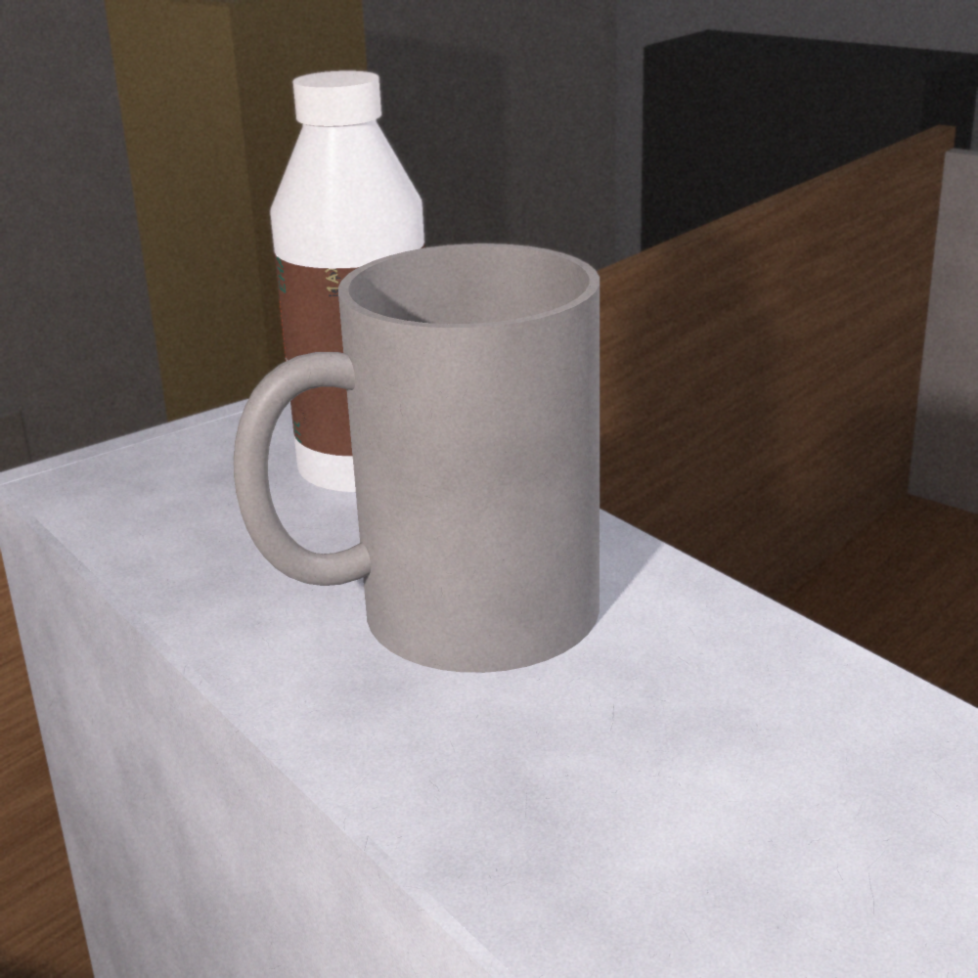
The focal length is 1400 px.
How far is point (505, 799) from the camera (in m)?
0.370
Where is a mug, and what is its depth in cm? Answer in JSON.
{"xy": [456, 453], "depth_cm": 39.0}
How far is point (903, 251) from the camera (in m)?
1.566
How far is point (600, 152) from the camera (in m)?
4.737
